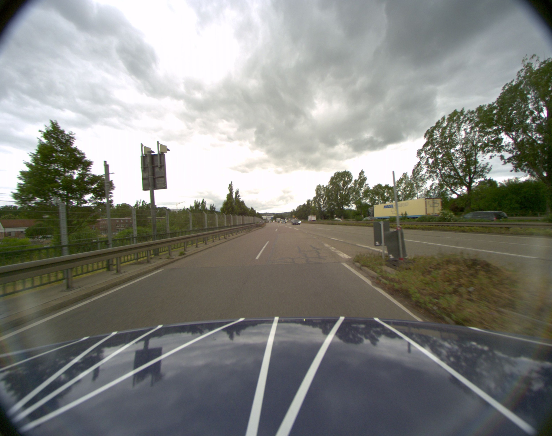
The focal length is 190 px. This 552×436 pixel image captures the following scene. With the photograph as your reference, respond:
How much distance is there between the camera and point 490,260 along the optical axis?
680 cm

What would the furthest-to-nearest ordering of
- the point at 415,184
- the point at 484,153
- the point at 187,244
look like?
the point at 415,184, the point at 484,153, the point at 187,244

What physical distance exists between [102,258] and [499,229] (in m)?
21.2

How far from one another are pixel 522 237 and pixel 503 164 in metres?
28.1

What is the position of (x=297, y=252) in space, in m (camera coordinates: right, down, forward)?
(1.00, 1.63, 9.66)

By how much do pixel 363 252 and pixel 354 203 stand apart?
74.3 metres

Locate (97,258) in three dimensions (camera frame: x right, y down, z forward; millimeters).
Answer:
(-4729, 1015, 5111)

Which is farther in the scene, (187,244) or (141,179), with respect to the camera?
(187,244)

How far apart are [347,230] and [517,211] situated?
32.0 m

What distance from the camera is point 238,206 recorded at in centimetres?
3868

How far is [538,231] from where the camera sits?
11620 millimetres

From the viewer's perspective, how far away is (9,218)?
167 inches

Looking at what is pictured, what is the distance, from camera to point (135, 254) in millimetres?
6507

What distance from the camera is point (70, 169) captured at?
6.98 metres

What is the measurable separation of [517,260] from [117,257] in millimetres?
12899

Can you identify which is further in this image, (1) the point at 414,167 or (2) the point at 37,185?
(1) the point at 414,167

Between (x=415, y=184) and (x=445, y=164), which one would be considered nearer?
(x=445, y=164)

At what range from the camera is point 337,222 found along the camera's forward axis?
41.2m

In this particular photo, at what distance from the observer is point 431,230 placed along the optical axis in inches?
712

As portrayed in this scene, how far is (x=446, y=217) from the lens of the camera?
54.8 feet

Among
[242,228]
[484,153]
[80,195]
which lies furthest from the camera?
[484,153]

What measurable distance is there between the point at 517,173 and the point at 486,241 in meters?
30.0

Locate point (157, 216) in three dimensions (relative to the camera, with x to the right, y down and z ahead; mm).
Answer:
(-5703, -155, 9207)
